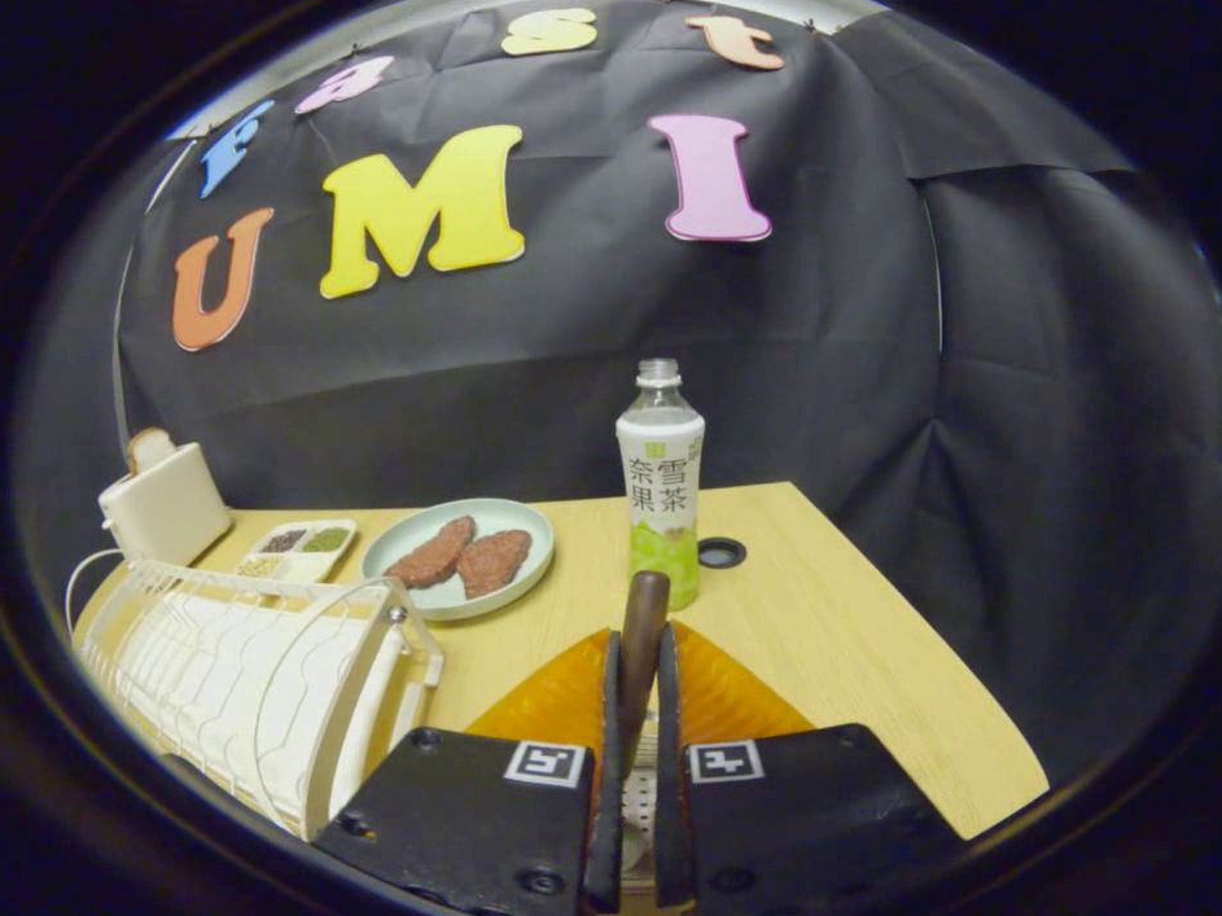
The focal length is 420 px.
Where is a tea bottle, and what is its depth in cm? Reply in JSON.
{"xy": [662, 481], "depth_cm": 26.9}
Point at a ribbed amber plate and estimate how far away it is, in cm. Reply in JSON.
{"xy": [723, 696], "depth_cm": 9.5}
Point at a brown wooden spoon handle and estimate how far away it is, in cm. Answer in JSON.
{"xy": [643, 625], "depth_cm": 13.0}
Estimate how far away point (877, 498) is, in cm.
71.3
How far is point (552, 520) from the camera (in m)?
0.491
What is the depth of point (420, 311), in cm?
51.1
